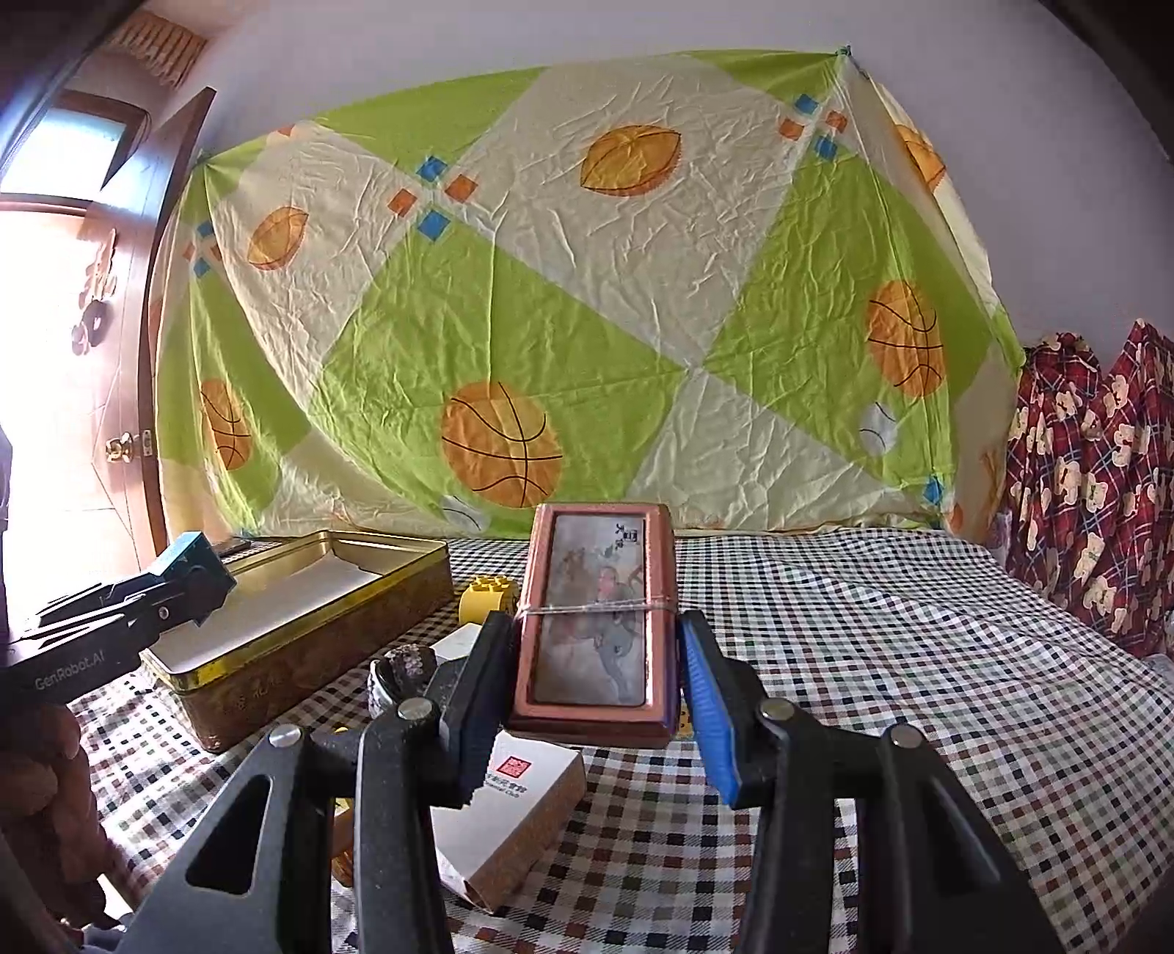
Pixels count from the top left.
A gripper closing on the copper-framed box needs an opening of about 3.9 centimetres.
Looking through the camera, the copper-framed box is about 9.2 centimetres away.
